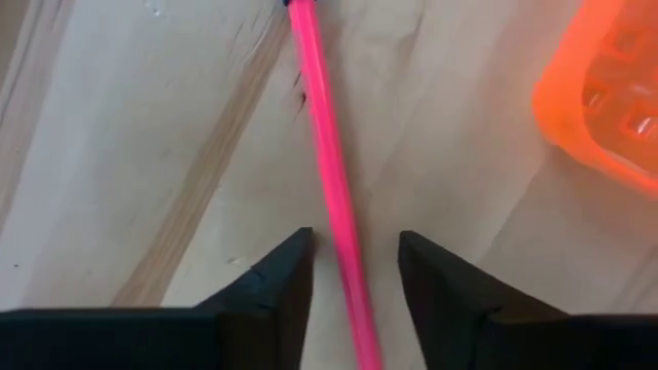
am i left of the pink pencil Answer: no
